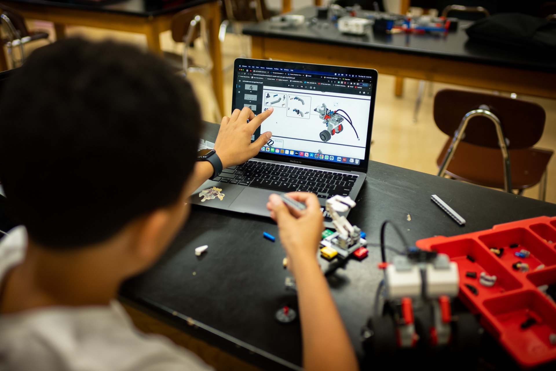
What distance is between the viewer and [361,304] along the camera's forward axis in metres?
0.70

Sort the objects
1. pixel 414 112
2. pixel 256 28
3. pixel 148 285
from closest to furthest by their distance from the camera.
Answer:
pixel 148 285, pixel 256 28, pixel 414 112

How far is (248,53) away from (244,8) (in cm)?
45

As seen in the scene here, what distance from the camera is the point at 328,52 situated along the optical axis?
2223mm

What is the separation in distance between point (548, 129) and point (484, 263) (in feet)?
8.94

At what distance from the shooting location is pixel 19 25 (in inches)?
113

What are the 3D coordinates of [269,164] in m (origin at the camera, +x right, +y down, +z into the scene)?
(-0.02, -0.06, 1.09)

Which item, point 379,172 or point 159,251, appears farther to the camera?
point 379,172

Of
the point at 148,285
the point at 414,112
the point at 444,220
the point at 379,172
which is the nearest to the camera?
the point at 148,285

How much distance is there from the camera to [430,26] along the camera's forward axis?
2293mm

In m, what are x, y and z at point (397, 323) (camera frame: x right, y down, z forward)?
(0.17, 0.20, 0.59)

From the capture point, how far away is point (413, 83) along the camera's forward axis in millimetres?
3805

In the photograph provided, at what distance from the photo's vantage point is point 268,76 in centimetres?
108

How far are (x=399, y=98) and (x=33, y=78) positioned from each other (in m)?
3.40

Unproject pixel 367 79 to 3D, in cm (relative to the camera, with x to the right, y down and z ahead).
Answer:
(21, -25, 100)

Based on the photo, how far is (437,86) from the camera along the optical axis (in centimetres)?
379

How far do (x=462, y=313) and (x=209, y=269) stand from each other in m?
0.43

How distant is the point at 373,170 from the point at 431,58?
118 cm

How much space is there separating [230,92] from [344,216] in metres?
3.00

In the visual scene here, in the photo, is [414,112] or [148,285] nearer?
[148,285]

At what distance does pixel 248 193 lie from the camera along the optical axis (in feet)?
3.22

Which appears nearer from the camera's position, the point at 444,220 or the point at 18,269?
the point at 18,269

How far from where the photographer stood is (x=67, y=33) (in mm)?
4312
